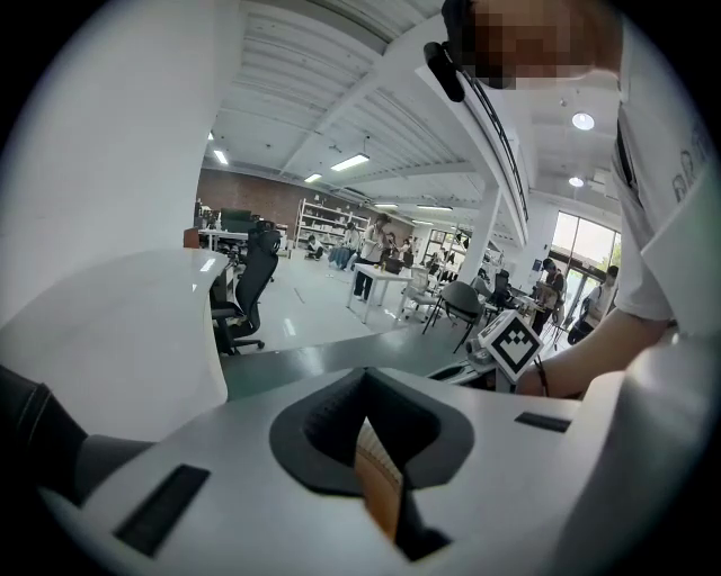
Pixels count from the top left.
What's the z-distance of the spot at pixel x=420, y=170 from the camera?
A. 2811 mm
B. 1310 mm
A

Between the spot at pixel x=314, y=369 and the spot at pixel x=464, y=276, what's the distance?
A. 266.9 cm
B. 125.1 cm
A

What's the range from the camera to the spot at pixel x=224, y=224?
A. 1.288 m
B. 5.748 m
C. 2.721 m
C

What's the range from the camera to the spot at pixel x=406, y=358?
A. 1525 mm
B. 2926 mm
A

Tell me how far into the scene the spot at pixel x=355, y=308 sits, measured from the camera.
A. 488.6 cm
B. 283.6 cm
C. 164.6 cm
B

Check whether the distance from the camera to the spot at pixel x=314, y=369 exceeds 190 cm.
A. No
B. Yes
A

